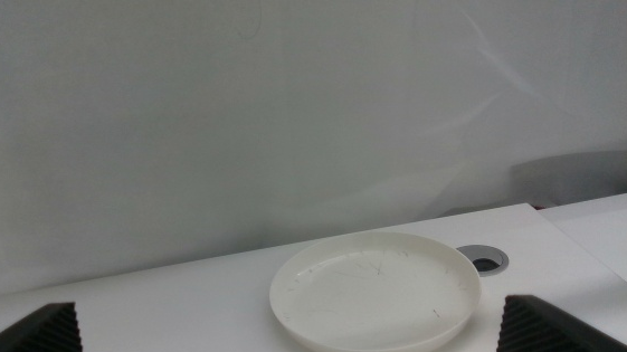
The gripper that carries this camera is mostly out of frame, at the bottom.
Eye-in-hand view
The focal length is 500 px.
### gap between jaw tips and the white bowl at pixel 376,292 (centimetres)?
36

